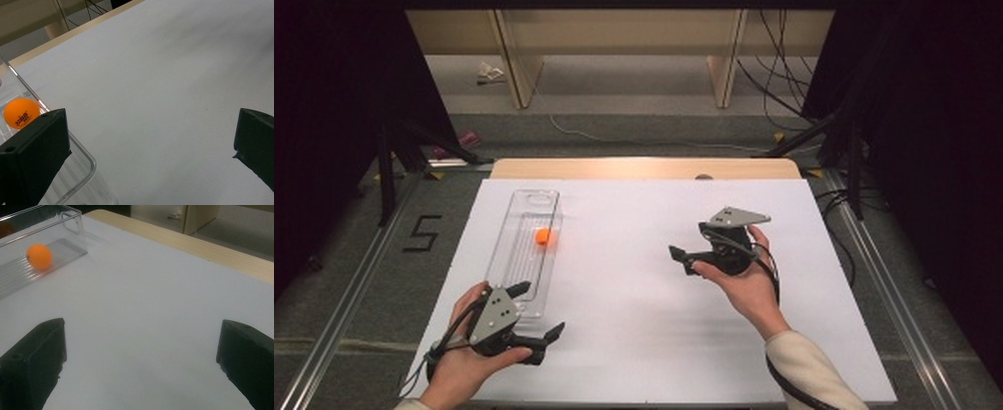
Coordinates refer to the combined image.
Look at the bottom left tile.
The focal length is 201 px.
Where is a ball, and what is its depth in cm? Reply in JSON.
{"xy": [39, 255], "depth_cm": 31.8}
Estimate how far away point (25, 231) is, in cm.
36.5
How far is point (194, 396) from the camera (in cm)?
18.9
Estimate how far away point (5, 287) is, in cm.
32.2
